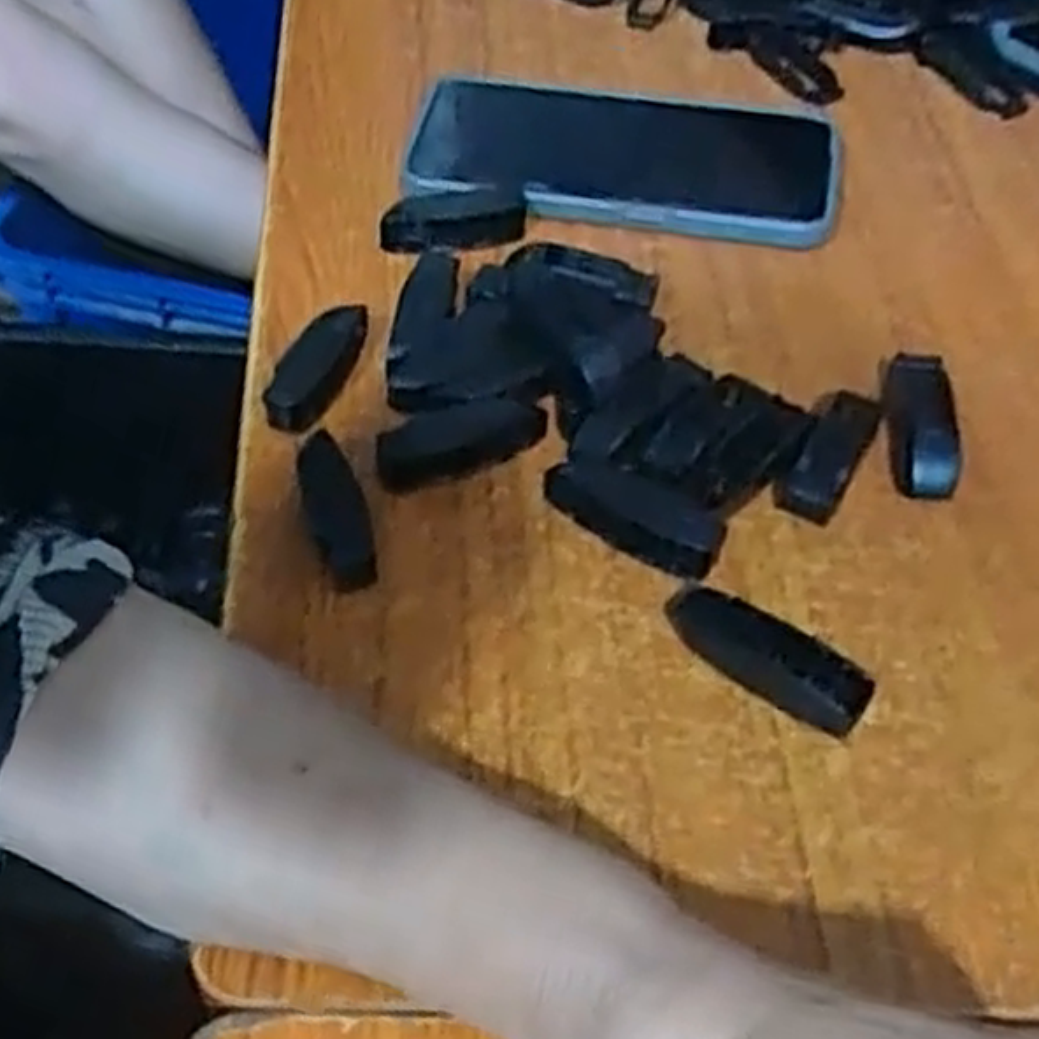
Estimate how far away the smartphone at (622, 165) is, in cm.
51.6
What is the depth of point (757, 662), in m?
0.36
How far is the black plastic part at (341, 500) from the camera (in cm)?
40.8
